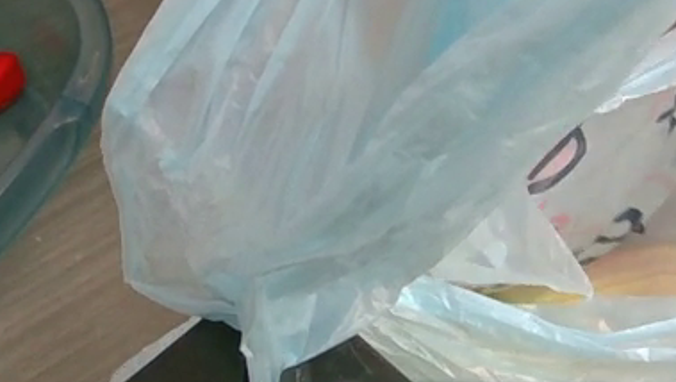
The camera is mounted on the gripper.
From where the picture was taken, the point at <273, 99> is about 9.1 centimeters away.
The distance of the point at <216, 166> from the point at <279, 125> is about 0.9 centimeters.
The distance from the camera to the point at <204, 334> is 10.2 centimeters.
The z-distance from the camera to the point at <184, 352> is 9.5 centimeters.
In the real scene, the point at <102, 16> and the point at <184, 352> are separated by 33.6 centimeters, point to point.
In the real scene, the point at <204, 334> and the point at <273, 99> are separated by 3.3 centimeters, point to point.
Looking through the camera, the point at <216, 166> is about 9.1 centimeters away.
Relative to the camera, the point at <238, 132> sits at a depth of 9.1 centimeters.
